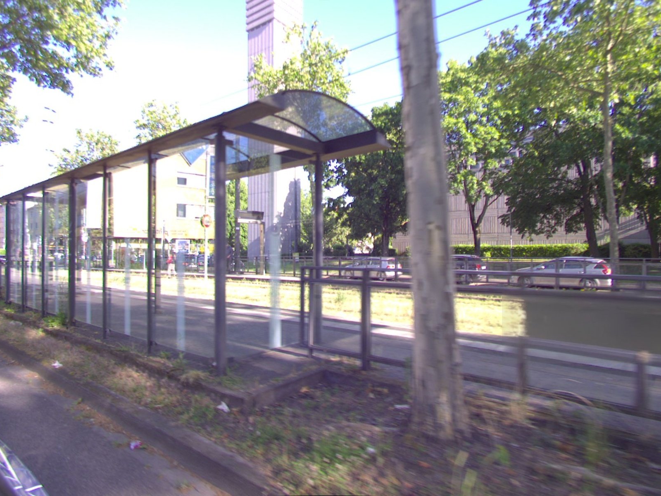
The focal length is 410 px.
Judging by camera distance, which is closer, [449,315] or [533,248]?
[449,315]

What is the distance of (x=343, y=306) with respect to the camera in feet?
34.1

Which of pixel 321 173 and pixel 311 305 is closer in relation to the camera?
pixel 321 173

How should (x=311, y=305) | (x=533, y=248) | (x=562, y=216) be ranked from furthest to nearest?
(x=533, y=248) → (x=562, y=216) → (x=311, y=305)

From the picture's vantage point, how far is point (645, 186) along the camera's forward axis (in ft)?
92.7

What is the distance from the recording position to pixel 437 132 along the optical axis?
253cm

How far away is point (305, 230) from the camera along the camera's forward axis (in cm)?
5256

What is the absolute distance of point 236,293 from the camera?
1379 cm

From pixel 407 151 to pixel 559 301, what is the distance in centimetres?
935

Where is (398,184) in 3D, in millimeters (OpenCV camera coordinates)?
(5037, -4584, 30483)

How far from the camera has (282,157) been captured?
15.0 feet

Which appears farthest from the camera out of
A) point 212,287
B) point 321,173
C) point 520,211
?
point 520,211

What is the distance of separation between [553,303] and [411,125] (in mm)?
9341

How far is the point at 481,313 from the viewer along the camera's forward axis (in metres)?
8.62

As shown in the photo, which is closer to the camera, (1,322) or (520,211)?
(1,322)

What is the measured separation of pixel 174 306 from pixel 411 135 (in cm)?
698

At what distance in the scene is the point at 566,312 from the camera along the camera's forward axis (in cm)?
933

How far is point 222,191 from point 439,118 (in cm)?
215

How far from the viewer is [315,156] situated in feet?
16.1

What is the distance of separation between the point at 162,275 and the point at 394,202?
20020mm

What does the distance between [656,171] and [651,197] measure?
4229mm

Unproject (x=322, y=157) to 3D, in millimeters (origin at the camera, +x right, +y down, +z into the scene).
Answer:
(-95, -1070, 5001)

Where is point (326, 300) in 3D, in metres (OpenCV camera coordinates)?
(-0.12, 1.42, 11.51)
